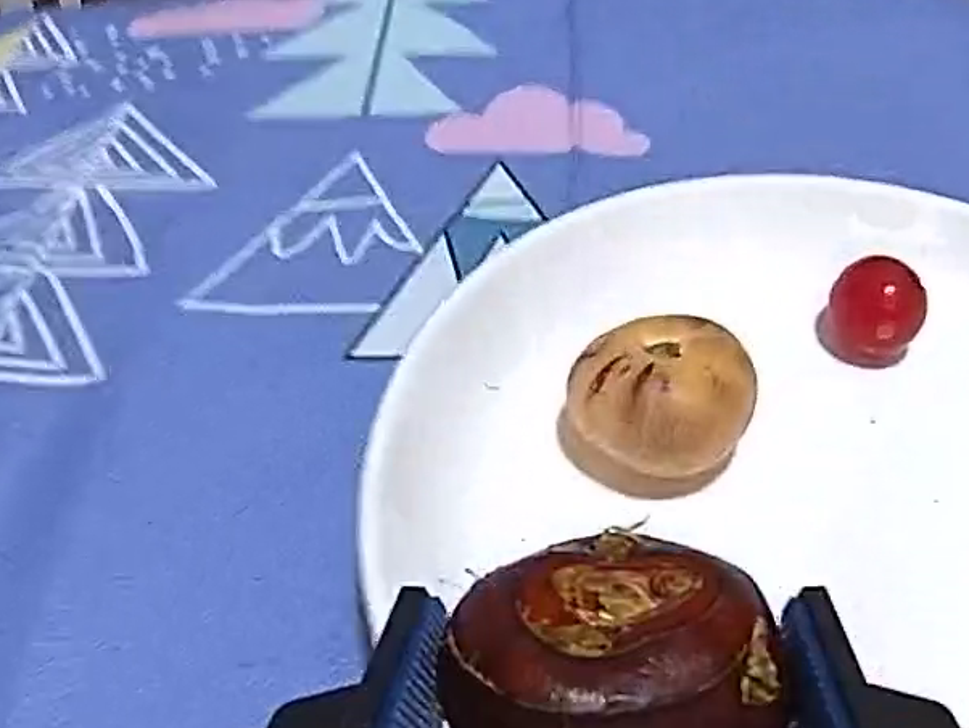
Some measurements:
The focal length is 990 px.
Is the small glossy red fruit at (873,313) narrow enough for the jaws at an opening of 3 inches? Write 1 for yes and 0 for no. 1
In terms of the image's left and right, which way does the small tan wrinkled fruit at (660,401) go to reach the small glossy red fruit at (873,313)? right
